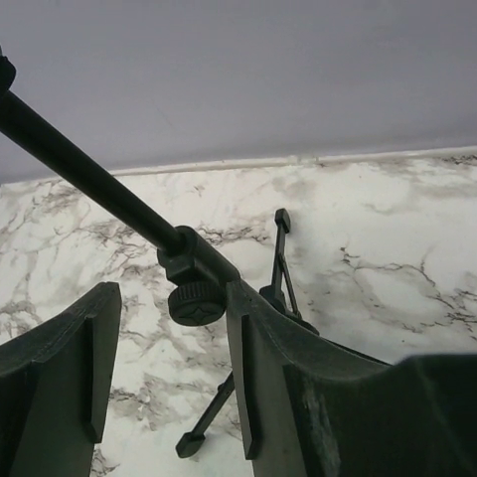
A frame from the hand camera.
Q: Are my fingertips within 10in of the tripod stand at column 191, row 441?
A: yes
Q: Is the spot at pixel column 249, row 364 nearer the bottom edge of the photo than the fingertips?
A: yes
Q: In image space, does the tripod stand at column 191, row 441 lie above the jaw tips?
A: no
